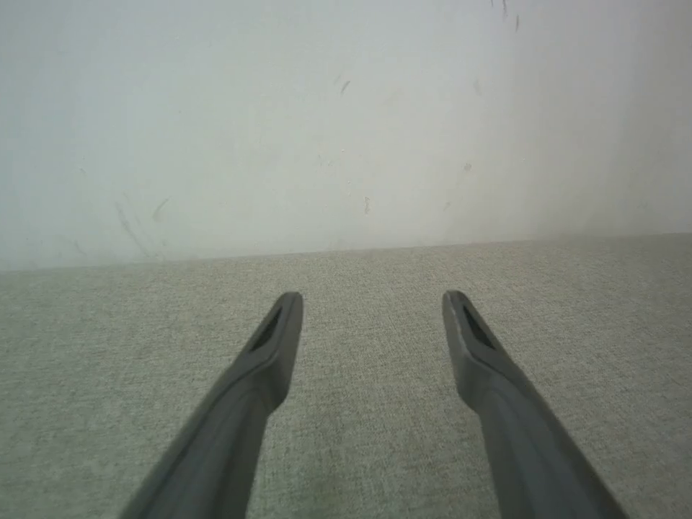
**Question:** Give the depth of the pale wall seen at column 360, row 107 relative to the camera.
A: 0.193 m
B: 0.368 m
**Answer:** B

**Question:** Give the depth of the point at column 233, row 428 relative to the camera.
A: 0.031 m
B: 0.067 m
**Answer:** B

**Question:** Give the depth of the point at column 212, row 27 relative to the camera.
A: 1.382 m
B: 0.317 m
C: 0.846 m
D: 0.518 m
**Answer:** B

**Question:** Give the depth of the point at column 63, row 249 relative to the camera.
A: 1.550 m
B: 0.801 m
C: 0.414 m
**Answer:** C

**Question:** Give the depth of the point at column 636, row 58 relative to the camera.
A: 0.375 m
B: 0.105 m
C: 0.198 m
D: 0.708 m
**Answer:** A

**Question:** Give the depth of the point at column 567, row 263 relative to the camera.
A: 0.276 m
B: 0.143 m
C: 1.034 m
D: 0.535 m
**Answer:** A

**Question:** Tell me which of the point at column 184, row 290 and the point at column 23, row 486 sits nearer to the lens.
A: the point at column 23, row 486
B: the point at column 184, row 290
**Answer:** A

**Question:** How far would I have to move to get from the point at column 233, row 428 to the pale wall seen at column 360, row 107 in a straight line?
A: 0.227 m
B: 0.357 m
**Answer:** B

